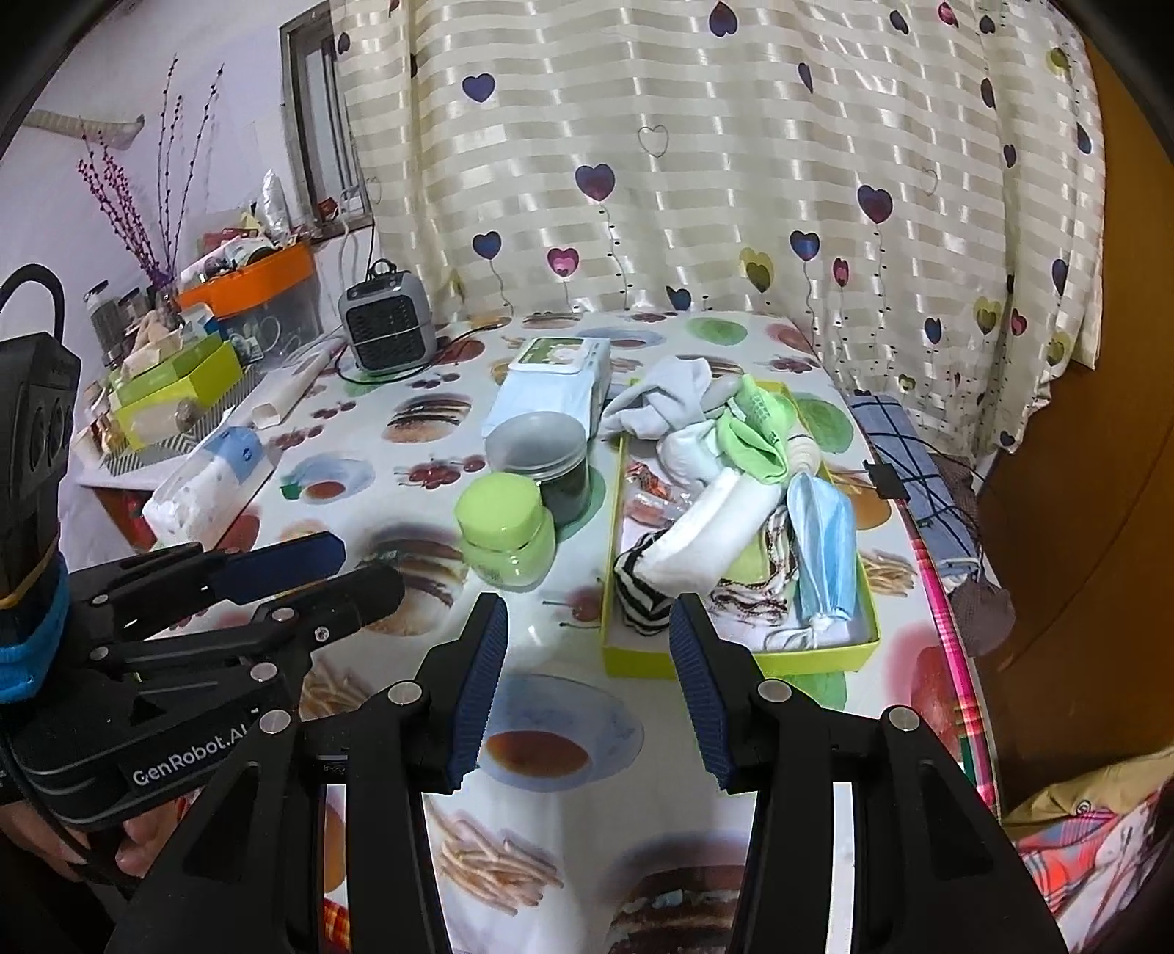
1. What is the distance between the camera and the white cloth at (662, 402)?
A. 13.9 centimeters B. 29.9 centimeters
B
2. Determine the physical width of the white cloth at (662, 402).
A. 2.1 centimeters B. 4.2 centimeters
B
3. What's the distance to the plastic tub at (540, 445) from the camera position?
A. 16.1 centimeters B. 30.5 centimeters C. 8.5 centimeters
B
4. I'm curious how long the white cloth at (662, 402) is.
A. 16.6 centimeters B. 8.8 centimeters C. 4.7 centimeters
B
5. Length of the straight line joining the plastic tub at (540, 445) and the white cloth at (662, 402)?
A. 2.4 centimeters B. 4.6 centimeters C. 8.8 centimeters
C
